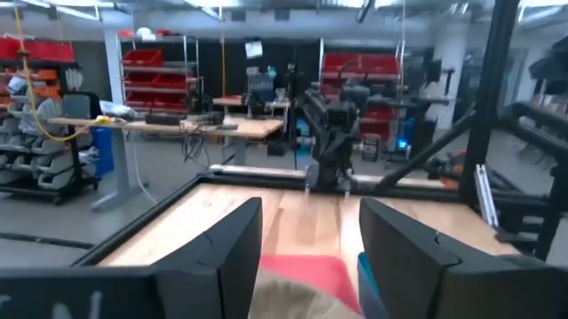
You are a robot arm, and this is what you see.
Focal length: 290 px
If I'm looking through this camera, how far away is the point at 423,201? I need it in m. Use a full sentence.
From the viewpoint of this photo, the point at 423,201 is 0.8 m away.
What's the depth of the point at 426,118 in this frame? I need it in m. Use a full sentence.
The z-distance from the camera to the point at 426,118 is 3.7 m.
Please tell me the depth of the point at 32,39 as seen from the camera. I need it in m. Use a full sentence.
The distance from the camera to the point at 32,39 is 2.7 m.
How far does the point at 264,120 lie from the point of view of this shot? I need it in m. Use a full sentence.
The point at 264,120 is at a depth of 3.2 m.
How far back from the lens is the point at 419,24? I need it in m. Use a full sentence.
The distance from the camera to the point at 419,24 comes out to 4.2 m.
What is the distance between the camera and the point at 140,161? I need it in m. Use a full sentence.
The depth at the point at 140,161 is 4.0 m.
